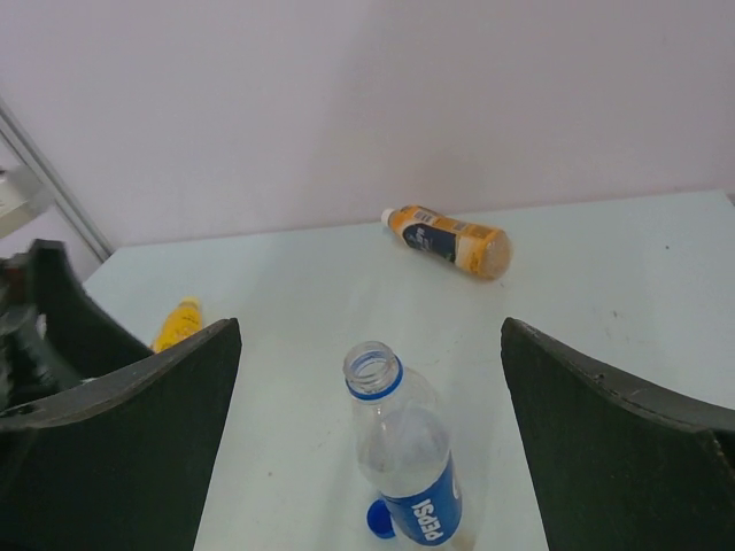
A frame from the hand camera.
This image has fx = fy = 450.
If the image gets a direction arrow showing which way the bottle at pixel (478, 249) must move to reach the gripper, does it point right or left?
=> Left
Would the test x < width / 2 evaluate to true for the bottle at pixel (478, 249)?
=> No
